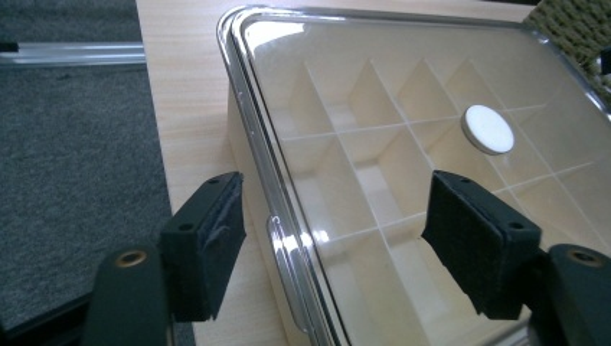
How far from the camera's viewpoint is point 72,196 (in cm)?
77.1

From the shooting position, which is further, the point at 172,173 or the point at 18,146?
the point at 18,146

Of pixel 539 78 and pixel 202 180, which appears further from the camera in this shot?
pixel 539 78

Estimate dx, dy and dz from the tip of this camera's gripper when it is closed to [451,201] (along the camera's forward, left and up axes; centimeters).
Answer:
(-2.8, -3.0, 0.0)

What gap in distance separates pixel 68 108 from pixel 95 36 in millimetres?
312

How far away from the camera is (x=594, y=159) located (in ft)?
0.857

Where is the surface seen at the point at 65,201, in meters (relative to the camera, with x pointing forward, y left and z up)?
(0.762, 0.591, -0.069)

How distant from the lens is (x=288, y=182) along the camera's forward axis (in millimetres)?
129

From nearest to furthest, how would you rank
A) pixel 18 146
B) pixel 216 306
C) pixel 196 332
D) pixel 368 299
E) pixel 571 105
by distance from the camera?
1. pixel 216 306
2. pixel 196 332
3. pixel 368 299
4. pixel 571 105
5. pixel 18 146

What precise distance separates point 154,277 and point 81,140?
98.0cm

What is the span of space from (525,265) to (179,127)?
21.5 centimetres

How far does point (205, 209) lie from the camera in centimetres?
7.5

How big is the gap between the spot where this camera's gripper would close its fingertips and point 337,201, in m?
0.095

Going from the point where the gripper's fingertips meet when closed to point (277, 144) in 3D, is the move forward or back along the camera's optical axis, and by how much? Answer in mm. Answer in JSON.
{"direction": "forward", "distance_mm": 22}

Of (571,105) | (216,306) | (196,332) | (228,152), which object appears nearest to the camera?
(216,306)

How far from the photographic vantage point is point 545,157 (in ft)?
0.896

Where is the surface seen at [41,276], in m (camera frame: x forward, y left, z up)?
(0.681, 0.582, -0.226)

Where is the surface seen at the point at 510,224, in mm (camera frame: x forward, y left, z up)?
(69, -46, -11)

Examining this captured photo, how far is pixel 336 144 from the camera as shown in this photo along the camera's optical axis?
19.7cm

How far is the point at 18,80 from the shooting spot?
86.3 cm

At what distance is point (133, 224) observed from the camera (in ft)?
2.574

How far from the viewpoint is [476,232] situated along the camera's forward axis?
2.97 inches

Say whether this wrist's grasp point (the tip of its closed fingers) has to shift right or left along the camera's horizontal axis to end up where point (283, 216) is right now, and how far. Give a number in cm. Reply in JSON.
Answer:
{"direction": "left", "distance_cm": 1.9}

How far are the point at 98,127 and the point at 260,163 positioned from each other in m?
0.935

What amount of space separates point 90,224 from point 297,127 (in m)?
0.750

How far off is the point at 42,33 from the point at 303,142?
1208 mm

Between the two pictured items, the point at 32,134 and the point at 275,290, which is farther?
the point at 32,134
